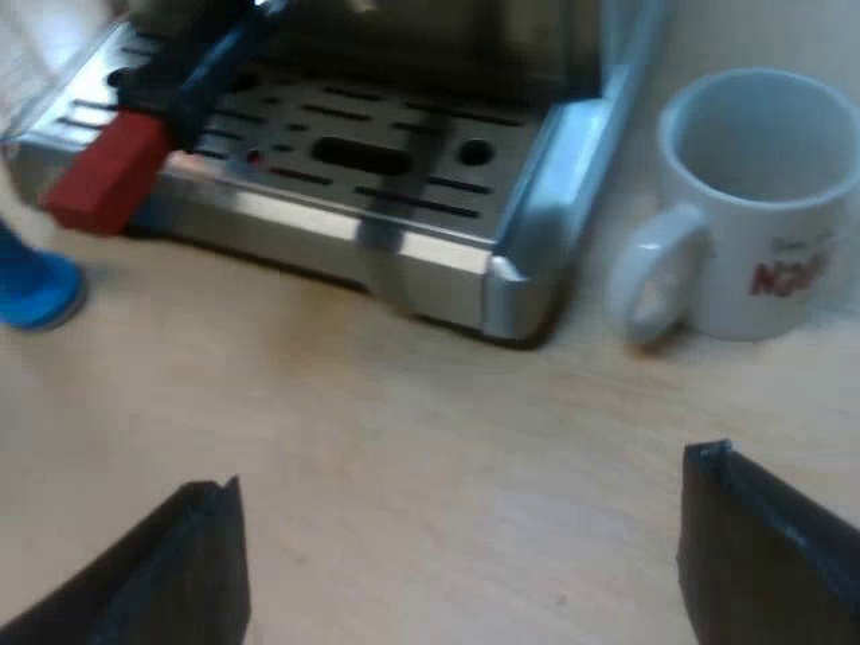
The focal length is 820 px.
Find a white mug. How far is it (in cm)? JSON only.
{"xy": [759, 144], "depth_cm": 38.5}
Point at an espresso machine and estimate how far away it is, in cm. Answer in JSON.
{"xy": [410, 151], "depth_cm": 41.6}
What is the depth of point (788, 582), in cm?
8.4
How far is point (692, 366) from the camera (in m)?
0.393
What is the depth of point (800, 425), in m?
0.369
